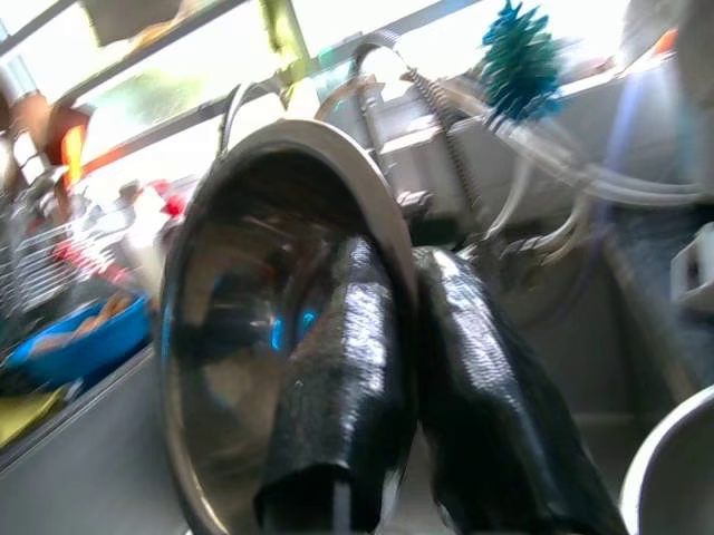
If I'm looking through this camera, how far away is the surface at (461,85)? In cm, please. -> 36.2 centimeters
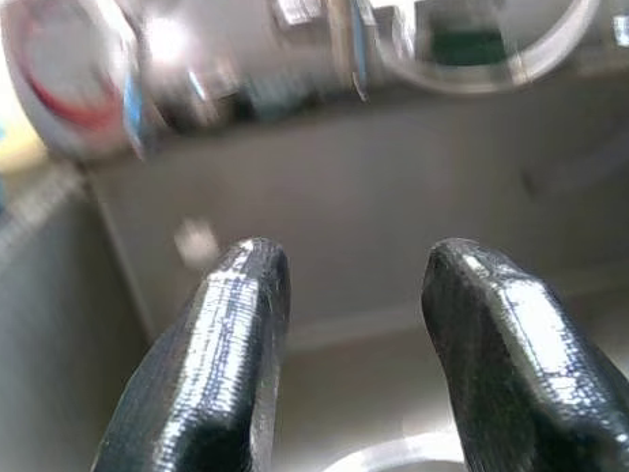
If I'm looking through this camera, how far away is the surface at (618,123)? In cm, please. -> 46.8 centimeters
